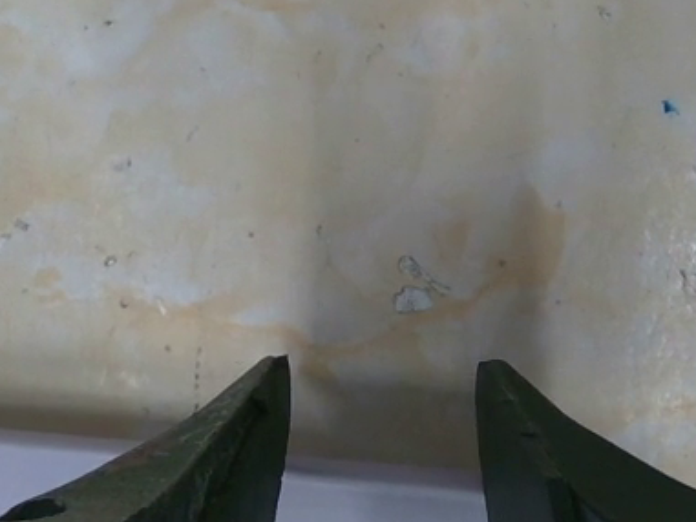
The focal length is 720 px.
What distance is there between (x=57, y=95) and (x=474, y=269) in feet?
0.318

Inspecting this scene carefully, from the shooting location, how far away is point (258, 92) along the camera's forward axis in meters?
0.150

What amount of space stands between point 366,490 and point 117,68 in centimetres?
10.5

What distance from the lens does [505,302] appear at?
14.7 cm

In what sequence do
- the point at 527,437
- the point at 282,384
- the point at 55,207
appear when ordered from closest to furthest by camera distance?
1. the point at 527,437
2. the point at 282,384
3. the point at 55,207

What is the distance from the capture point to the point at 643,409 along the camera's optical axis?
144 mm

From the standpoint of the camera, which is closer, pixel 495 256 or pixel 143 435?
pixel 495 256

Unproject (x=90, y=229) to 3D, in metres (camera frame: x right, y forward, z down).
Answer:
(-0.057, 0.163, -0.007)

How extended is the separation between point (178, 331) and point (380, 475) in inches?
2.17

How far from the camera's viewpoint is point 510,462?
10.6cm

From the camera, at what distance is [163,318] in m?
0.162

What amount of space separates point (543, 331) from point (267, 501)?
65 millimetres

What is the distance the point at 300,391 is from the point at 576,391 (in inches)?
2.34

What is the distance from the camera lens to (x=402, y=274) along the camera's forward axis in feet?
0.492

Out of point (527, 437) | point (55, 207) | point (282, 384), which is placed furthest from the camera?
point (55, 207)

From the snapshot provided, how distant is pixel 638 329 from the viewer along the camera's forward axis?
142 mm

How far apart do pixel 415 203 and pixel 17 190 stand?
0.089 m

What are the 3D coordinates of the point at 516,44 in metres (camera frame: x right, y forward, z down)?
(0.033, 0.139, -0.042)

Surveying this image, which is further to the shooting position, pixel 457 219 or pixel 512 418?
pixel 457 219

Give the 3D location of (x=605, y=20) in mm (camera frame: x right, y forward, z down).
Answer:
(49, 135, -46)

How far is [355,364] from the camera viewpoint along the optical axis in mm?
155

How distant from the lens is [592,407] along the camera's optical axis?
146 mm
